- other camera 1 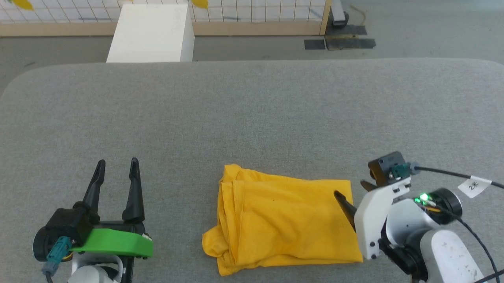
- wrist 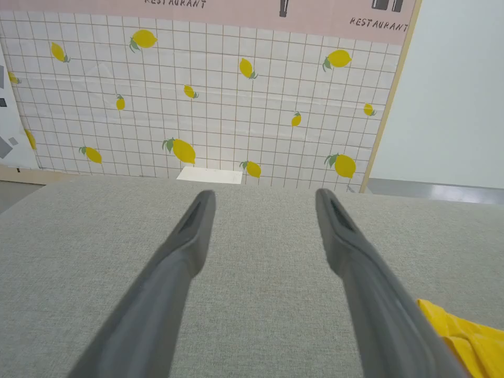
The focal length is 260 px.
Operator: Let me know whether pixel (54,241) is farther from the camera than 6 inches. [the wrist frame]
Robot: Yes
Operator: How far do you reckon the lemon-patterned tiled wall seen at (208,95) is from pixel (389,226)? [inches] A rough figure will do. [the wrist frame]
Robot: Somewhere around 27 inches.
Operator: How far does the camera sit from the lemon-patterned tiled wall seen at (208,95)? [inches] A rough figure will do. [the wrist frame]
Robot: I'd estimate 32 inches.
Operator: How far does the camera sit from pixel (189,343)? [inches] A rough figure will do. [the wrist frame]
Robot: About 8 inches.
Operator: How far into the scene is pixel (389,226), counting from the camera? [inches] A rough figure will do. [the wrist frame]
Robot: 14 inches, roughly.
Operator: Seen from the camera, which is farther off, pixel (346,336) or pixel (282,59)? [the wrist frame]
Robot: The farther one is pixel (282,59).
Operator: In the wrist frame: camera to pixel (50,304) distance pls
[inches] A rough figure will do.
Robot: Around 9 inches.
